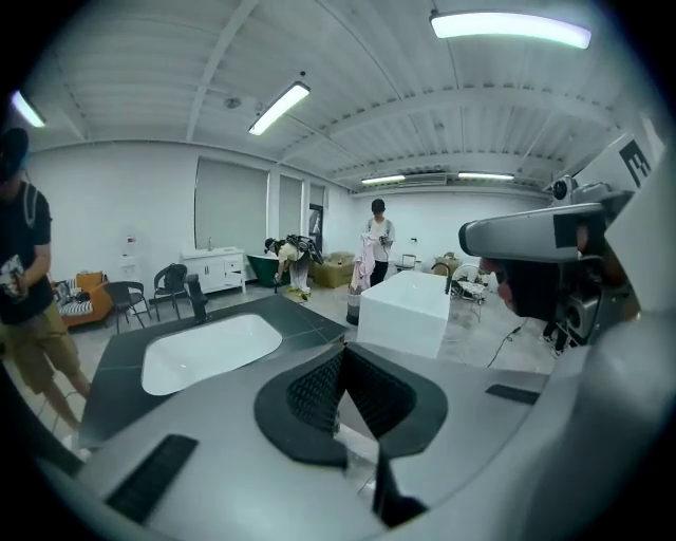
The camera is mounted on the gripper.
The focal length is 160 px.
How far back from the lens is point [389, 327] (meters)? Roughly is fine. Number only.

1.3

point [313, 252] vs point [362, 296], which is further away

point [313, 252]

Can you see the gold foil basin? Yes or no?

no

